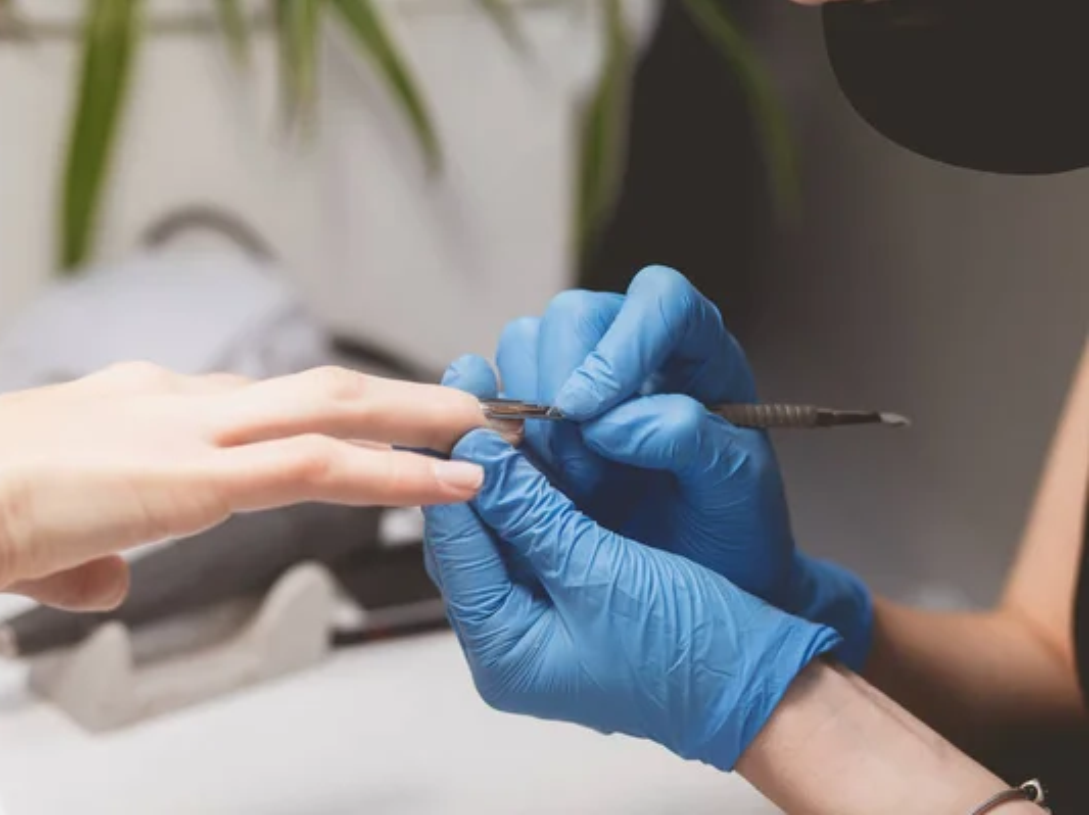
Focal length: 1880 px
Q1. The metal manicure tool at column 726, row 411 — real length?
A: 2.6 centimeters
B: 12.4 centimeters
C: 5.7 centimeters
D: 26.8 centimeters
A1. B: 12.4 centimeters

